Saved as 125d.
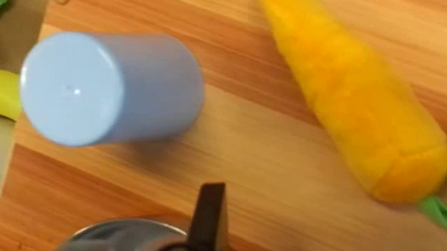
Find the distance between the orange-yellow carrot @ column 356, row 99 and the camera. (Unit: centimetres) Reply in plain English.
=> Close to 18.9cm.
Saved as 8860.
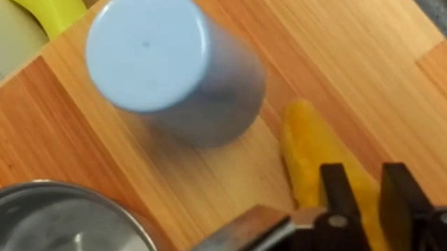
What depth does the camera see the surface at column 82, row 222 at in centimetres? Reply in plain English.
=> It's 22.0cm away.
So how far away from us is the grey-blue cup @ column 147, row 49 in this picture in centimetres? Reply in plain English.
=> 16.2cm from the camera.
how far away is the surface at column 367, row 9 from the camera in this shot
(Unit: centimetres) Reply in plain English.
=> Looks like 21.9cm.
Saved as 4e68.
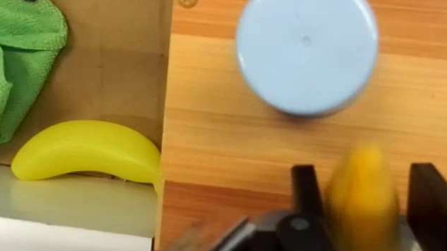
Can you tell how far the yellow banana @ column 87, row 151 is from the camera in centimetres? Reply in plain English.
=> Roughly 33.0cm from the viewpoint.
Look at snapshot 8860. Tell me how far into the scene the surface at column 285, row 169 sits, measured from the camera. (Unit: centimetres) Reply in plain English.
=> Roughly 21.7cm.
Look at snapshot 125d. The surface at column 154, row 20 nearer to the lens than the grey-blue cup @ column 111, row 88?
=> no
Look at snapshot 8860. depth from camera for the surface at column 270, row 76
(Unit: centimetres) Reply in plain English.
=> I'd say 22.5cm.
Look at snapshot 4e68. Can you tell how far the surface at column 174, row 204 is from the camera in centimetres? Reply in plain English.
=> Looks like 23.1cm.
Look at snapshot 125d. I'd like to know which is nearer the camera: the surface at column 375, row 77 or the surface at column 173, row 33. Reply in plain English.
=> The surface at column 375, row 77 is the nearer one.
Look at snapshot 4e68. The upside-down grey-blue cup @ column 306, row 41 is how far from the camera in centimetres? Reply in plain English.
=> Around 14.3cm.
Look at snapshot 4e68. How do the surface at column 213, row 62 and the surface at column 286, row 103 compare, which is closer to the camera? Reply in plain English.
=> Closer: the surface at column 286, row 103
